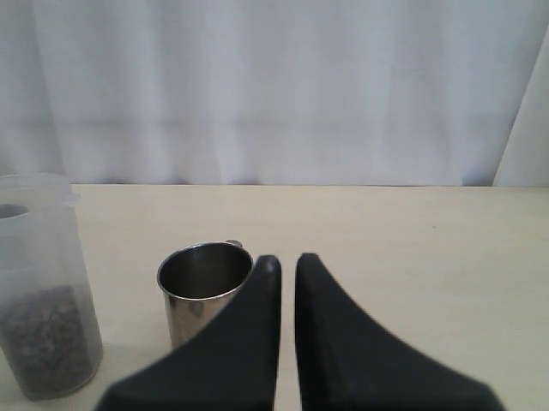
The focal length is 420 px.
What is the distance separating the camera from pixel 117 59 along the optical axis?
0.677 meters

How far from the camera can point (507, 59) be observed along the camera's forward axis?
65.6cm

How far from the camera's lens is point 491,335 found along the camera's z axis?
424 mm

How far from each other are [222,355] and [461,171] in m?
0.765

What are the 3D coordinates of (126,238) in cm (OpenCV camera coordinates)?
(-20.7, 7.0, 59.8)

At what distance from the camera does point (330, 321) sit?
0.080m

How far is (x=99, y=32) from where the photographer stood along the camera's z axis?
65.9 centimetres

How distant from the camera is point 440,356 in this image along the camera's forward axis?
0.399 meters

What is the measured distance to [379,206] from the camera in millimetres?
687

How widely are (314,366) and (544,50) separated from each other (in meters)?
0.741

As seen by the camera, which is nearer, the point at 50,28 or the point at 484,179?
the point at 50,28

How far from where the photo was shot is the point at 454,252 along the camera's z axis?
56.4 centimetres

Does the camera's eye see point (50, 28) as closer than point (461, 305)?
No

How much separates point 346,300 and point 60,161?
31.20 inches

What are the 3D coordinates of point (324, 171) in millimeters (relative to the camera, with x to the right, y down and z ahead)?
(91, -31, 758)

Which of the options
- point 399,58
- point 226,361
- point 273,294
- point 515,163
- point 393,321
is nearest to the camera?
point 226,361

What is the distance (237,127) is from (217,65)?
0.107 metres

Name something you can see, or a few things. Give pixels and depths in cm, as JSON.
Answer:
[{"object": "table", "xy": [412, 258], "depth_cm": 54.9}]
